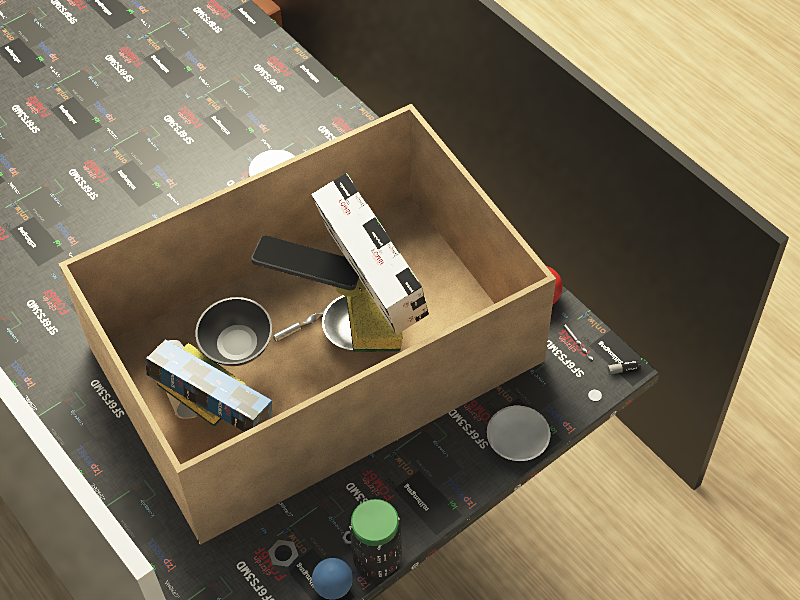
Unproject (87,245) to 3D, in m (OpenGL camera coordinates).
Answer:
(-0.522, 0.091, -2.277)

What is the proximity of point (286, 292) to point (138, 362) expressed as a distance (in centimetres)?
26.2

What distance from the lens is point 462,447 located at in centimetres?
204.6

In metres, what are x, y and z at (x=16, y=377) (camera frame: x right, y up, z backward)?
(-0.600, -0.121, -2.130)

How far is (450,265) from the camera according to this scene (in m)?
2.237

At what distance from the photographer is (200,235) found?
82.44 inches

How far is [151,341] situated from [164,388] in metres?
0.167

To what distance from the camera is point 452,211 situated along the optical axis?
2.176 m

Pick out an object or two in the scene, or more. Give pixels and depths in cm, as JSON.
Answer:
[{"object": "jar", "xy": [376, 538], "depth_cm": 183.4}, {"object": "ball", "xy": [332, 578], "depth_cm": 187.0}]

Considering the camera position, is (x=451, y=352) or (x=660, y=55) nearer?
(x=451, y=352)

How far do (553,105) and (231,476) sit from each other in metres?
0.910

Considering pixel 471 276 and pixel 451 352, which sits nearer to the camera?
pixel 451 352

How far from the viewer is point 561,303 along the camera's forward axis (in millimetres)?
2194

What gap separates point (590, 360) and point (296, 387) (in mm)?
460

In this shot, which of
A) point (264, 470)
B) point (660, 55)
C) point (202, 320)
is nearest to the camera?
point (264, 470)

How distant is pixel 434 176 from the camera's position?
7.146 ft

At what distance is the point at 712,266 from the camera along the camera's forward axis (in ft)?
7.330

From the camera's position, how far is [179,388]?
197.6cm
